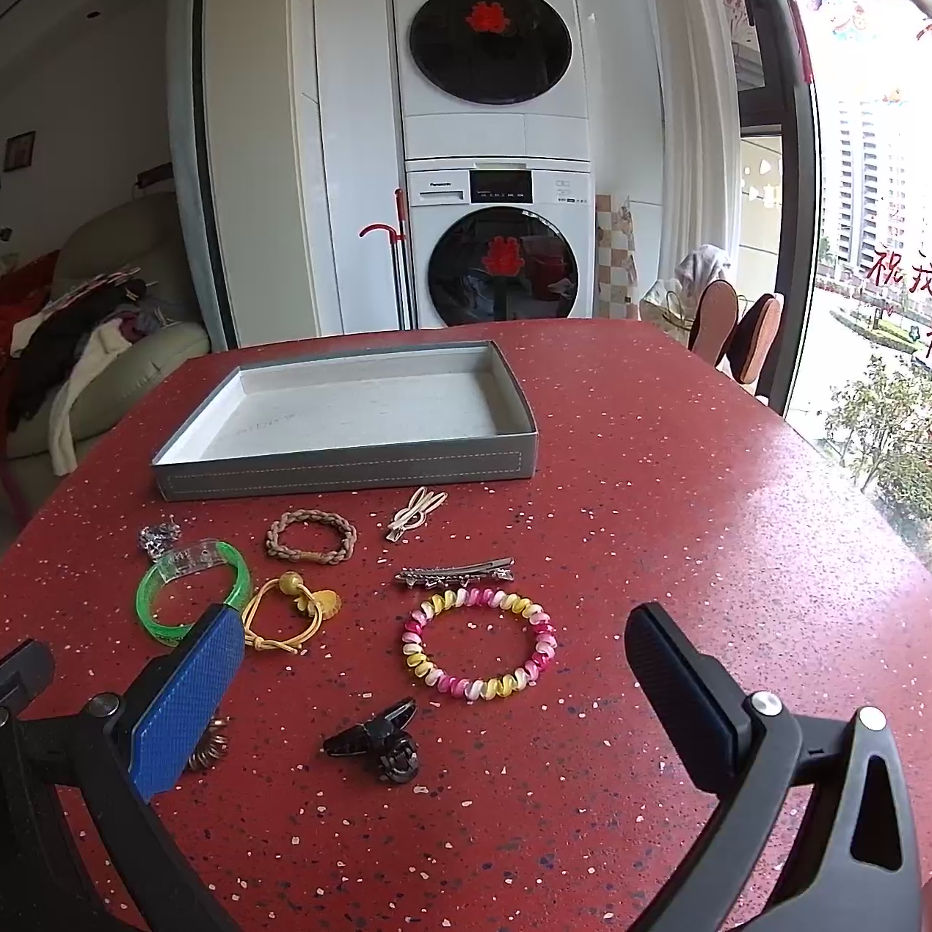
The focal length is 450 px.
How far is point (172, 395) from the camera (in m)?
0.536
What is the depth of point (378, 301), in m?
1.469
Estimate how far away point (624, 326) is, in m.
0.626
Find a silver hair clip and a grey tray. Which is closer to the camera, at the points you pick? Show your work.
Silver hair clip: pixel (495, 569), depth ≈ 24.0 cm
Grey tray: pixel (442, 413), depth ≈ 40.5 cm
Comparison: 24.0 < 40.5
Closer to the camera: silver hair clip
